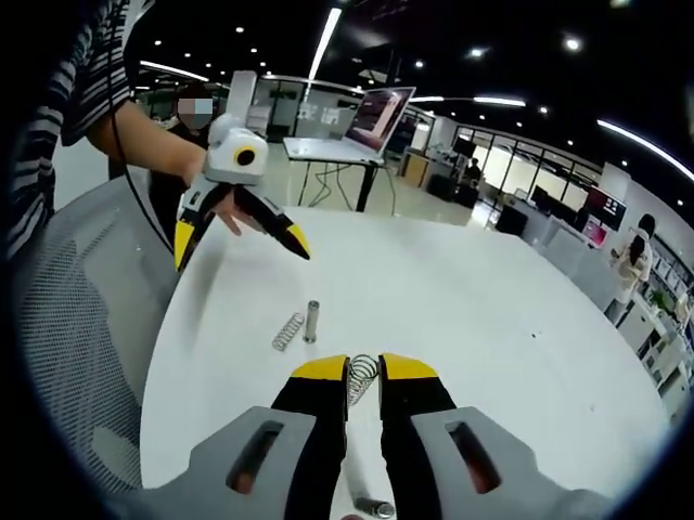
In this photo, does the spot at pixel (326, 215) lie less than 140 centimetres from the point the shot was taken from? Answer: yes
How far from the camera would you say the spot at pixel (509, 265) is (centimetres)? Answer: 58.9 centimetres
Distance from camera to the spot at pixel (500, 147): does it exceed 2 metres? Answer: yes
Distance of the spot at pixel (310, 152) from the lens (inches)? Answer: 22.2 inches
